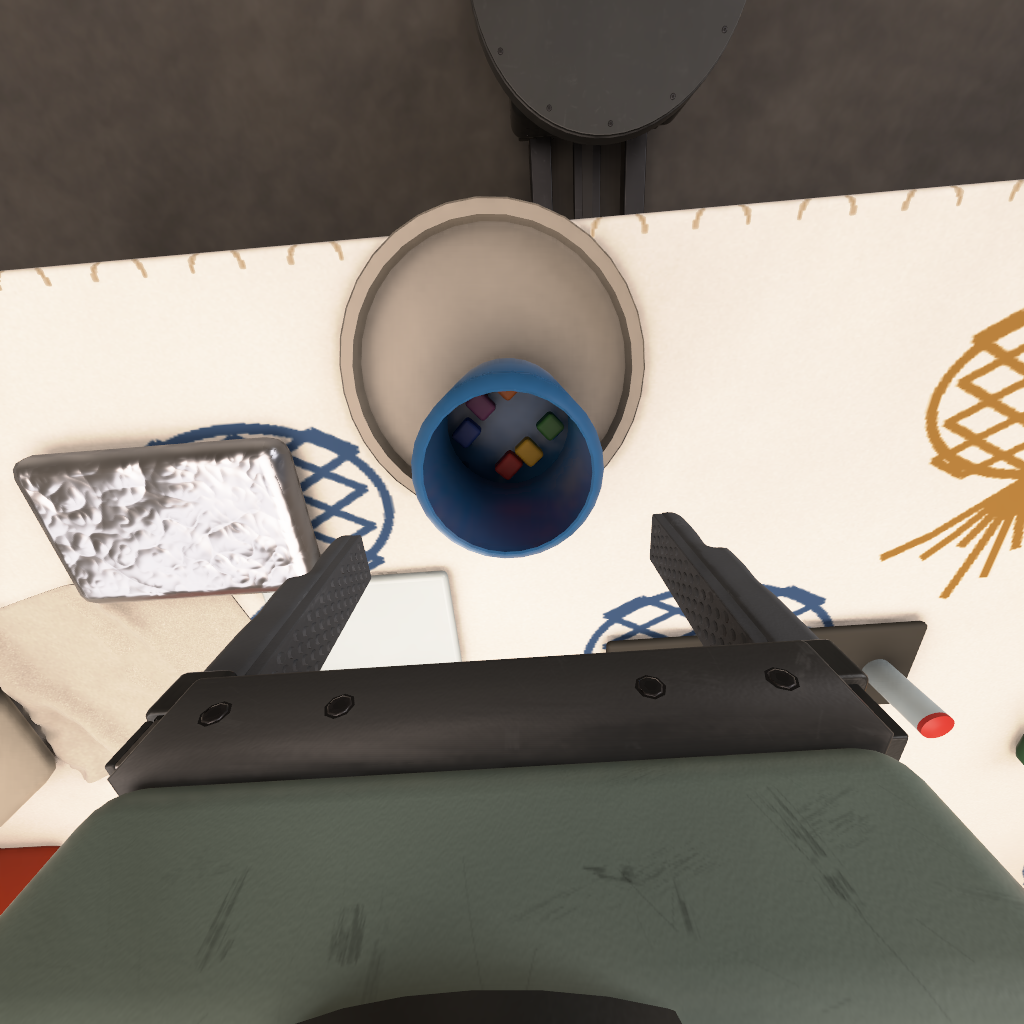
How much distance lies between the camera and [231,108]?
834 mm

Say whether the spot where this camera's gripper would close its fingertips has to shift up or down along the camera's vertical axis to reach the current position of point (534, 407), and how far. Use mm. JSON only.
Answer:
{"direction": "up", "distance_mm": 97}

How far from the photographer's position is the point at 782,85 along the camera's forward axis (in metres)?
0.827

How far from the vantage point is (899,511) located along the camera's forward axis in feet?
1.242

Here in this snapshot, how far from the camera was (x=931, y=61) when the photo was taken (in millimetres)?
815

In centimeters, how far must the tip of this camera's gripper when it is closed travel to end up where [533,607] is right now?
26.9

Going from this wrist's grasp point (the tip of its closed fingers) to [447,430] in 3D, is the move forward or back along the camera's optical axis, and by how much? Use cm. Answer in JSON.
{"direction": "forward", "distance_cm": 17.4}

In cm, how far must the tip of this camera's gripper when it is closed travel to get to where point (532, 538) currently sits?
9.6

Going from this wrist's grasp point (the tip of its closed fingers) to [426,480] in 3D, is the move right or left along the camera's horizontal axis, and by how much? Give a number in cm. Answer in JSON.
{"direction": "left", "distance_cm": 4.9}

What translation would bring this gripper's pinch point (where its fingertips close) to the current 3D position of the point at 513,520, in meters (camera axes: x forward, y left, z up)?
(0.124, -0.003, 0.008)

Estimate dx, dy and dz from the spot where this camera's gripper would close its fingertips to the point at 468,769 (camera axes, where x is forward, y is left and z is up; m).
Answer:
(-0.105, 0.004, -0.023)

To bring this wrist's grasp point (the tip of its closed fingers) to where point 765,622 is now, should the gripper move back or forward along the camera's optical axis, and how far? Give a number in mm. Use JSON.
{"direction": "back", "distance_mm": 67}

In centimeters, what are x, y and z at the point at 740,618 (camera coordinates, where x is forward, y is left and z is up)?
(10.0, -5.5, -2.5)

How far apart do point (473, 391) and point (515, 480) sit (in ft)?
0.516

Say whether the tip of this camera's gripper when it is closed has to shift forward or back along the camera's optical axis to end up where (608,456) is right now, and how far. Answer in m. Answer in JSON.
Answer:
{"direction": "forward", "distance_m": 0.167}

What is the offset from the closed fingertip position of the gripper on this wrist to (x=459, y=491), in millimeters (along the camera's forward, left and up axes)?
(135, 36, 28)

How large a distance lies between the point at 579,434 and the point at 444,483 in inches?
3.81

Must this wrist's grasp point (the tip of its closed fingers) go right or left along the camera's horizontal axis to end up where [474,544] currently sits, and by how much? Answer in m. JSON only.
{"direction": "left", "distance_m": 0.020}

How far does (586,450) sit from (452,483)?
98 millimetres

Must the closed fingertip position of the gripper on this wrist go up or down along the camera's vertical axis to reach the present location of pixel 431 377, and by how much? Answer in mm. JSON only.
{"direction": "up", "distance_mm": 118}
